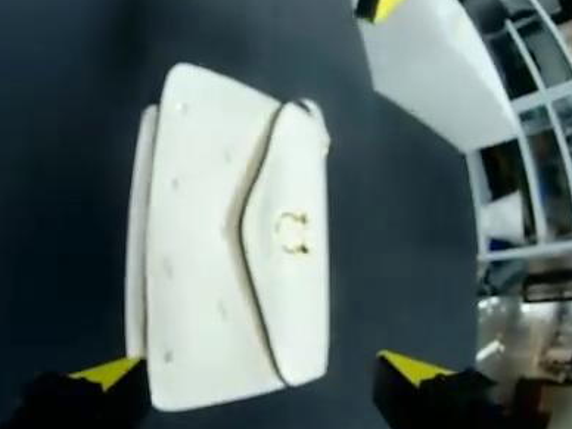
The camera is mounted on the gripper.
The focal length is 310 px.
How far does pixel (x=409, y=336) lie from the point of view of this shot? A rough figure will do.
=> 35 centimeters.
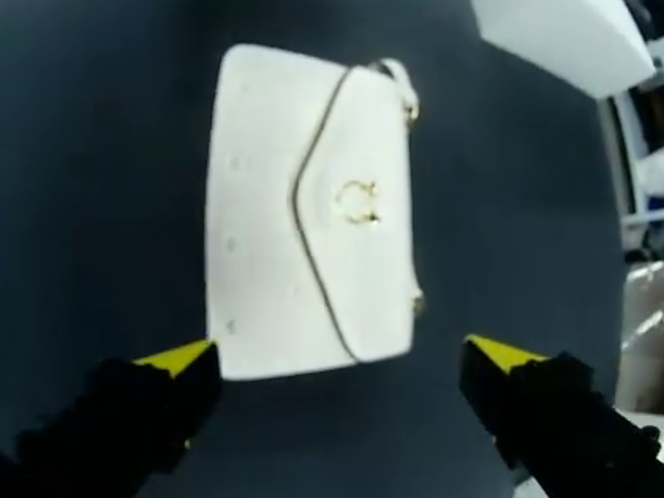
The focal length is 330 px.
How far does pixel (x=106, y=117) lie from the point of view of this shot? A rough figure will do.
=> 20 centimeters.
